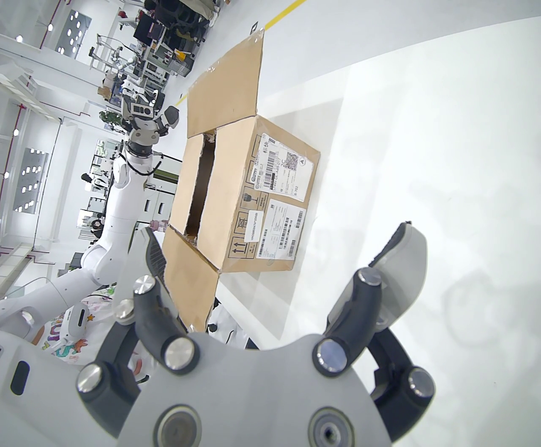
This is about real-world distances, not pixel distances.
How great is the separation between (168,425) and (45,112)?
8575mm

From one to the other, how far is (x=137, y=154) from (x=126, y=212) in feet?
0.597

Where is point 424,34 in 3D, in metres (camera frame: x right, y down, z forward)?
(0.746, -0.821, 0.822)

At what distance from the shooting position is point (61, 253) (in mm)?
5109

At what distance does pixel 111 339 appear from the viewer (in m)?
0.068

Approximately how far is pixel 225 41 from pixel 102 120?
15.742 ft

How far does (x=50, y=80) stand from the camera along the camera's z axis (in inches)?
180.33

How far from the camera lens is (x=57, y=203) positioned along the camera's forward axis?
5344 mm

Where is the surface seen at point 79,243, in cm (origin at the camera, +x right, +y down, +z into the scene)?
(-501.1, 82.5, 536.2)

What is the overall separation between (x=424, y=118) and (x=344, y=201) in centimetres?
15.6

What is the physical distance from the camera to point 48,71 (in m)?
4.498

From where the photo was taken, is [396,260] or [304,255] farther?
[304,255]

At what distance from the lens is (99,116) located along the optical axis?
562.8 centimetres

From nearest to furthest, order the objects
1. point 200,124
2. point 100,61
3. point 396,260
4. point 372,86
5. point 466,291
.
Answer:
point 396,260, point 466,291, point 372,86, point 200,124, point 100,61

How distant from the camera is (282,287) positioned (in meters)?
0.407

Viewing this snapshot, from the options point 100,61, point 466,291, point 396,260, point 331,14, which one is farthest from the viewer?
point 100,61

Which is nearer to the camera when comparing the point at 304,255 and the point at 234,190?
the point at 234,190

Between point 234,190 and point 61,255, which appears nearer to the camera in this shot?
point 234,190

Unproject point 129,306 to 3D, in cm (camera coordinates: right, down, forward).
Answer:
(-5.1, 3.6, 7.6)

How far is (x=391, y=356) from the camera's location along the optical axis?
0.068 metres

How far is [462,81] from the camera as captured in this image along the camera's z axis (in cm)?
22.2

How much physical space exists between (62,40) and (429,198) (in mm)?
8380

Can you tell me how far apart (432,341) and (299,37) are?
6.654ft
